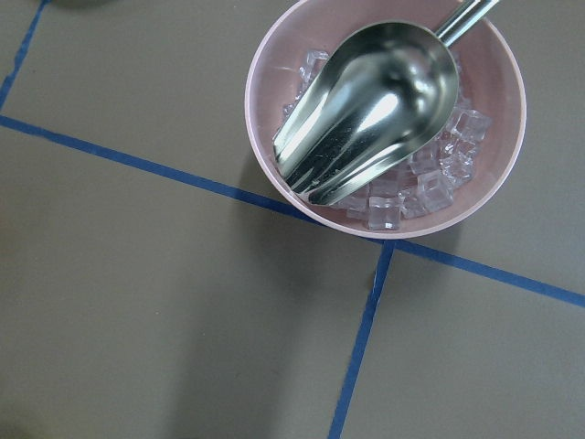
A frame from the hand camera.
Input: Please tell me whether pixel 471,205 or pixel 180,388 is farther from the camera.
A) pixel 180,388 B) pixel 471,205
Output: A)
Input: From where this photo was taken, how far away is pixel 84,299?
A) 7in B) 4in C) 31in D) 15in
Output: D)
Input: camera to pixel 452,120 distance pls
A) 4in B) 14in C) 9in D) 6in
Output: B)
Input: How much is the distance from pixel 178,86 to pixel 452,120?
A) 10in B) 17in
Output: A)
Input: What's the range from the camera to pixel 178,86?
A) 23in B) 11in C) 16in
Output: C)
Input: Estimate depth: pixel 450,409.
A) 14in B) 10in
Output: A)
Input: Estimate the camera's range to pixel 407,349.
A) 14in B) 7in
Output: A)
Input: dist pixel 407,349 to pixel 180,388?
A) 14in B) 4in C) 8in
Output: C)
